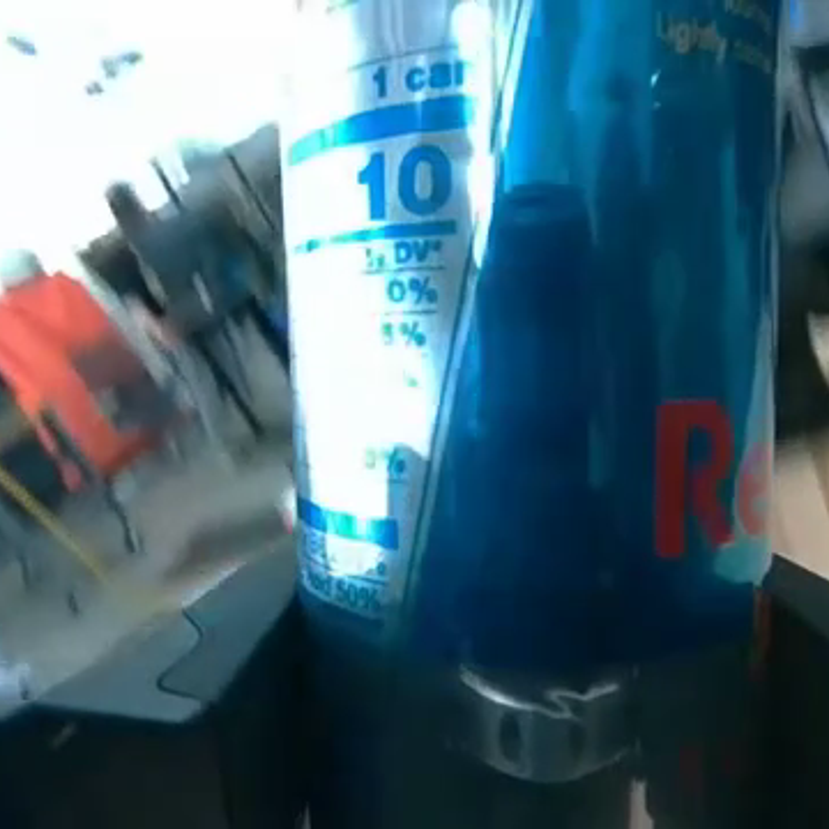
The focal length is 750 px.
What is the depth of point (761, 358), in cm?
7.1
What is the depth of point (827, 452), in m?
0.56
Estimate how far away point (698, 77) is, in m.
0.06
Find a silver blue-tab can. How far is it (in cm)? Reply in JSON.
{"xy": [528, 139], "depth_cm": 6.3}
